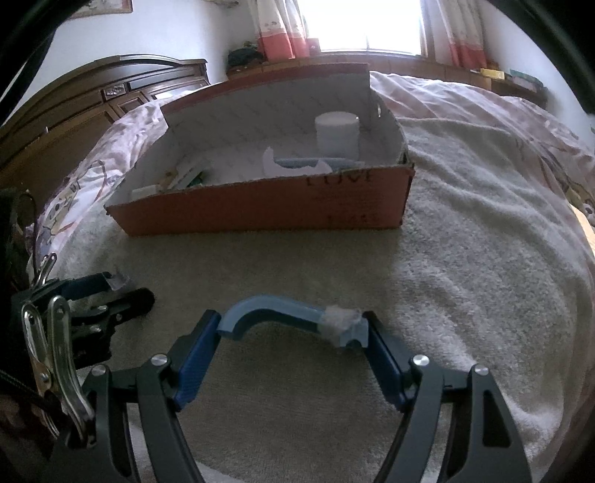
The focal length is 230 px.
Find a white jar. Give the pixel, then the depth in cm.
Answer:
(337, 130), 17.1 cm

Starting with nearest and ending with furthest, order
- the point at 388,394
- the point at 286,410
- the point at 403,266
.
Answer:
the point at 388,394
the point at 286,410
the point at 403,266

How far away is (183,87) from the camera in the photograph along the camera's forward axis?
3.987 ft

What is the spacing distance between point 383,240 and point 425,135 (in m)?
0.193

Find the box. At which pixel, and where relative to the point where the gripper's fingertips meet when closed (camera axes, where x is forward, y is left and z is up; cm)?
(268, 212), offset (2.5, 1.5, 6.5)

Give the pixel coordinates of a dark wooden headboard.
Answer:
(112, 97)

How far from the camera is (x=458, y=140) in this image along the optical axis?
0.208 metres

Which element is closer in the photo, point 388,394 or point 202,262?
point 388,394

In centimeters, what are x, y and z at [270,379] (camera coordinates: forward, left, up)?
(10.9, 1.0, -6.7)

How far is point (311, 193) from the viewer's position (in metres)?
0.135

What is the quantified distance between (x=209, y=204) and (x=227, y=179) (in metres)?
0.086

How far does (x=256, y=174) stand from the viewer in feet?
0.716

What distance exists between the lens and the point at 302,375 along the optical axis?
10.8cm

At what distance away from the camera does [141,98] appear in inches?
34.25

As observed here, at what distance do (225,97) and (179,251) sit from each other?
198 mm

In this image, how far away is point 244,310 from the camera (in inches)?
4.21

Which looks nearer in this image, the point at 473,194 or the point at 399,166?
the point at 399,166

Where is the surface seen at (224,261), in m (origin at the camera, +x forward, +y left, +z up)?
(0.163, 0.047, -0.006)

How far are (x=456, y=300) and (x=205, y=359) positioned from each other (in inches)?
5.56

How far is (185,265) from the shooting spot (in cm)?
16.9
